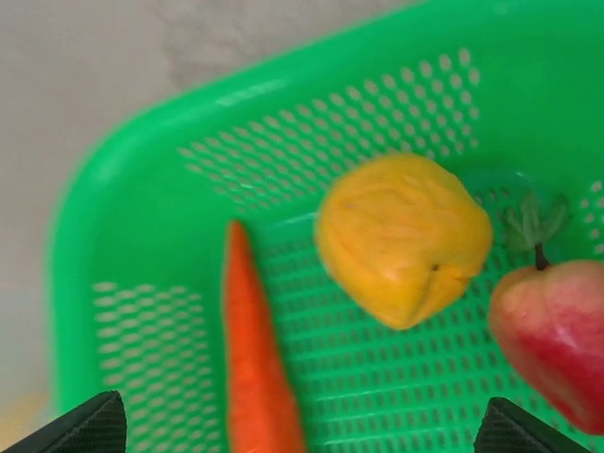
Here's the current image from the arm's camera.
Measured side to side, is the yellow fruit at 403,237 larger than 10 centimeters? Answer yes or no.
No

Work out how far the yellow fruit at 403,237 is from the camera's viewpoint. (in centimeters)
The yellow fruit at 403,237 sits about 17.3 centimeters away.

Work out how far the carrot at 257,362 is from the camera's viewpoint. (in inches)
9.3 inches from the camera.

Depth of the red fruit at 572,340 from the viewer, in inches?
Around 6.4 inches.

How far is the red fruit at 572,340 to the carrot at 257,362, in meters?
About 0.144 meters, straight-line.

